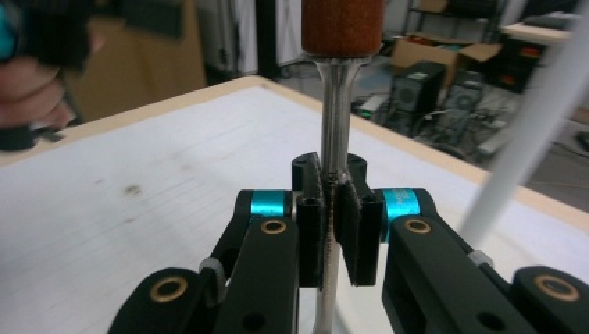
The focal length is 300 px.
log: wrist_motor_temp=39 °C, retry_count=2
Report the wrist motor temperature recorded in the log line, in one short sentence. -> The wrist motor temperature is 39 °C.
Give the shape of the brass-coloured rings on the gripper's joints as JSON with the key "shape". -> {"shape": "round"}
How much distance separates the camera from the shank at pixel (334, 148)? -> ~9.1 centimeters
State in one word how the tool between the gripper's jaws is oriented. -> Upright
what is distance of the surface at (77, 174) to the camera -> ~40.4 centimeters
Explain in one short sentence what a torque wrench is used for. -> A torque wrench is used to tighten a bolt or nut to a set torque.
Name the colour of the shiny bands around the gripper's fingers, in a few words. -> Bright metallic blue
